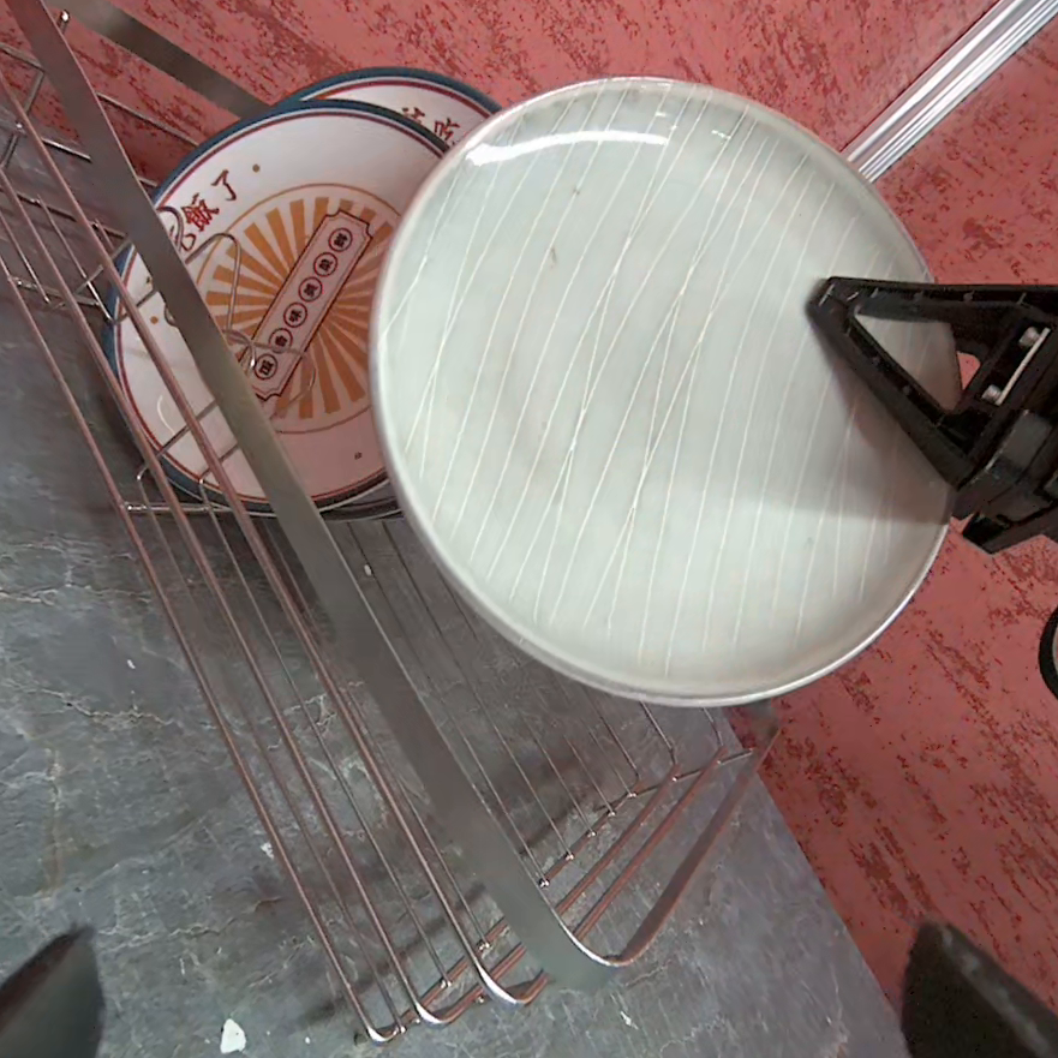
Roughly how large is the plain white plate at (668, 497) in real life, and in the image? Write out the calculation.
True span ≈ 20.1 cm
Edge pixels: (623, 78), (688, 703)
Span in pixels = √((688 − 623)² + (703 − 78)²) = 628 px
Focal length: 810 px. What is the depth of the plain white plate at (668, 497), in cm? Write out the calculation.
Distance from the camera = focal length × true span / span in pixels = 810 × 20.1 / 628 = 25.9 cm
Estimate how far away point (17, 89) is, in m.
0.486
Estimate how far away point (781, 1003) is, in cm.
51.3
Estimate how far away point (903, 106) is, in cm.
83.0
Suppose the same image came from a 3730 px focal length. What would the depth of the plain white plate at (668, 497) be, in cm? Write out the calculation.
Distance from the camera = focal length × true span / span in pixels = 3730 × 20.1 / 628 = 119.4 cm
